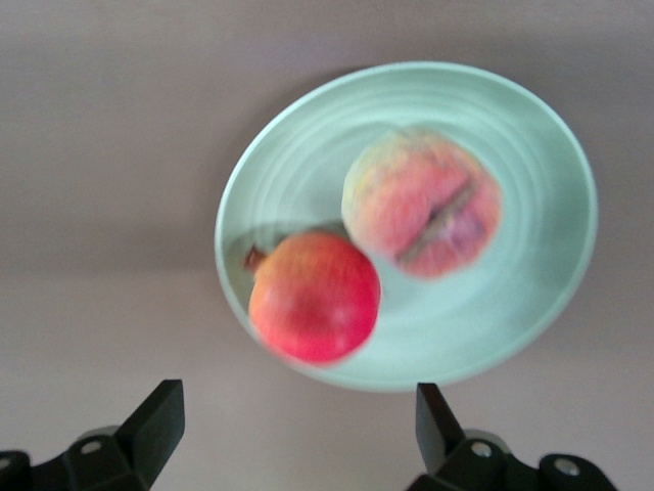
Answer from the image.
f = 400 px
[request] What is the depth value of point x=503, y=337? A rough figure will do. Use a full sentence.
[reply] From where the picture was taken, point x=503, y=337 is about 11 in away.
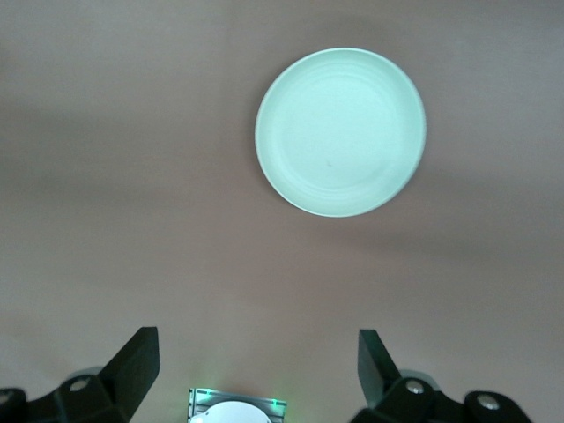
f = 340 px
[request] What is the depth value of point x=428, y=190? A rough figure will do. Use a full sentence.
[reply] From where the picture was taken, point x=428, y=190 is about 20 in away.
